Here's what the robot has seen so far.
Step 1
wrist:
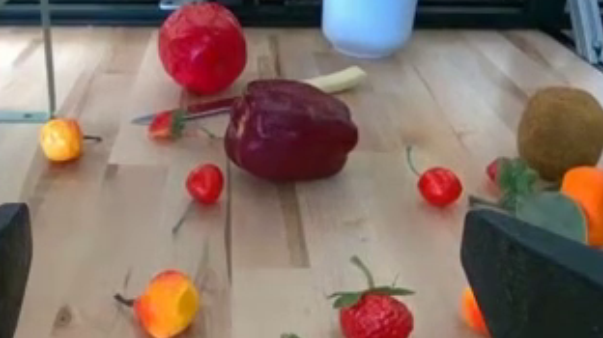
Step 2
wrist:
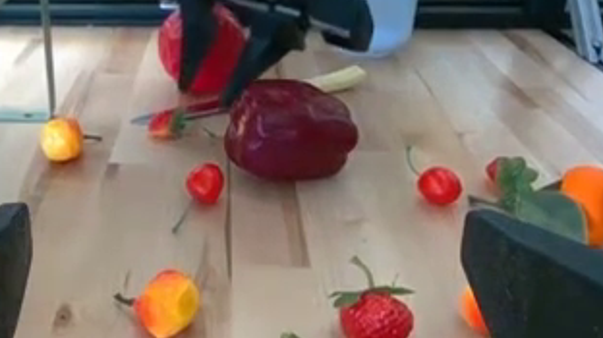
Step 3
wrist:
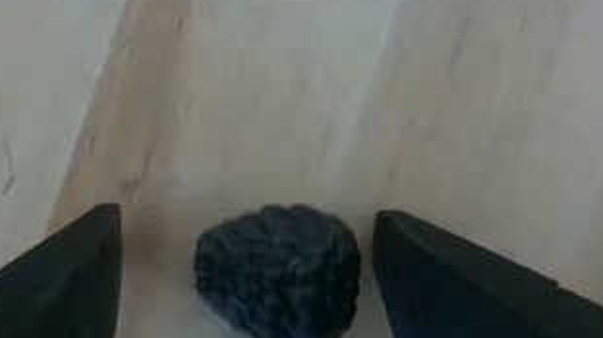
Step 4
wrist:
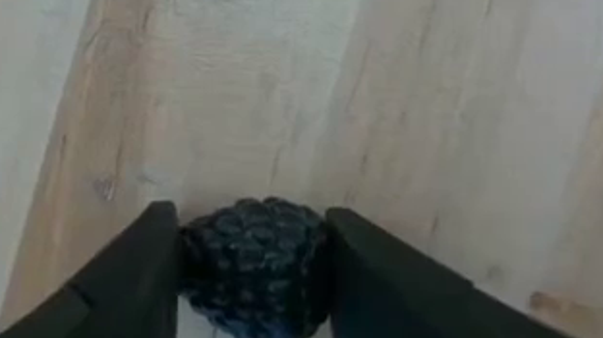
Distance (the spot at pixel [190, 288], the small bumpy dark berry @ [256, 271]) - 0.5 inches.
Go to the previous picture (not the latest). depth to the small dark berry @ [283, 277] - 3.7 inches.
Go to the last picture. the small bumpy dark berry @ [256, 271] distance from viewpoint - 3.7 inches.
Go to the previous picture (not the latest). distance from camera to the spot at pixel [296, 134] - 4.4 inches.
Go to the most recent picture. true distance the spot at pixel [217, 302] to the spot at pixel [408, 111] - 1.8 inches.
